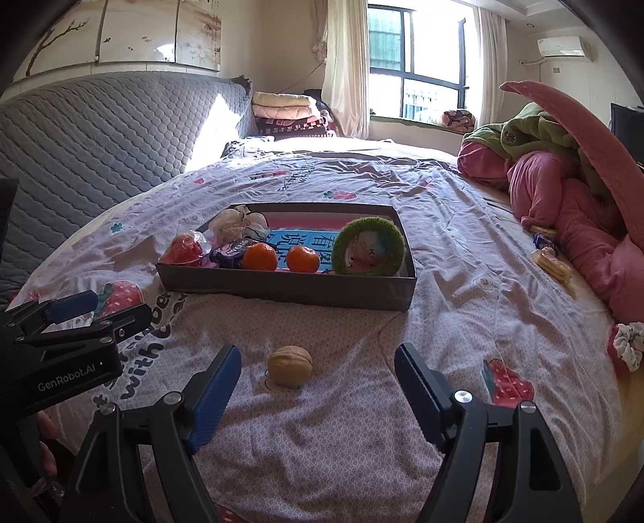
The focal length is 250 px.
- farther one between pixel <320, 374> and pixel <167, 193>: Pixel <167, 193>.
- Euclidean pixel <283, 339>–pixel <335, 184>: 19.6 inches.
- camera-to-pixel <496, 347> distance: 7.4 inches.
- viewer distance to pixel <383, 448>: 5.2 inches.
- direct distance pixel <496, 347>–pixel <383, 448>: 5.8 inches.
- 3D distance between pixel <320, 374> and pixel <167, 193>: 27.8 inches.
